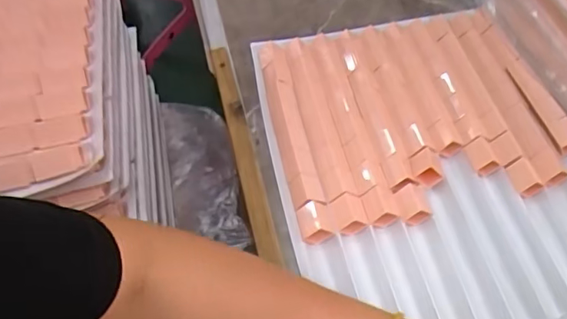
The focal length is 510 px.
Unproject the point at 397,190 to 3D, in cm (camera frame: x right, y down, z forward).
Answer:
(10.8, 2.9, 47.4)

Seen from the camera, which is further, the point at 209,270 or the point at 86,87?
the point at 86,87

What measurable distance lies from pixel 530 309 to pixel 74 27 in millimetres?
504

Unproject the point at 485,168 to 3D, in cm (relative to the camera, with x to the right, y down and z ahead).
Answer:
(19.8, 0.9, 47.9)

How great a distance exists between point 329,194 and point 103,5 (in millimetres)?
337

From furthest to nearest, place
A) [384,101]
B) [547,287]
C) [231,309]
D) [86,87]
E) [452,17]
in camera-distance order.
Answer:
[452,17]
[384,101]
[86,87]
[547,287]
[231,309]

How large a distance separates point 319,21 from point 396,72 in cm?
15.2

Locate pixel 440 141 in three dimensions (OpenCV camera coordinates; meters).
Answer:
(0.160, -0.018, 0.505)

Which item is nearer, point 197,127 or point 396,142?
point 396,142

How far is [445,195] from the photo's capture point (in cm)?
48.1

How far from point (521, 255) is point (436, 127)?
6.02 inches

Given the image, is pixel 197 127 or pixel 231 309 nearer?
pixel 231 309

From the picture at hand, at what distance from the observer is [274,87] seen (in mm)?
545

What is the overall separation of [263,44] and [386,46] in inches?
5.55

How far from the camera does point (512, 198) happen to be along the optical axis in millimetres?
468

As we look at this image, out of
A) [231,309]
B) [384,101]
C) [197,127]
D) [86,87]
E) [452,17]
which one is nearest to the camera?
[231,309]

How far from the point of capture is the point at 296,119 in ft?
1.72

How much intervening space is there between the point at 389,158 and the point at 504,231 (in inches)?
5.04

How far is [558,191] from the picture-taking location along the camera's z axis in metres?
0.47

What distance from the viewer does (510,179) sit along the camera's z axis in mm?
473

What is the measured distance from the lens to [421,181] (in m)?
0.47

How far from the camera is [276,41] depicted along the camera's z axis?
0.60 meters

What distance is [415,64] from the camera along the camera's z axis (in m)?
0.56
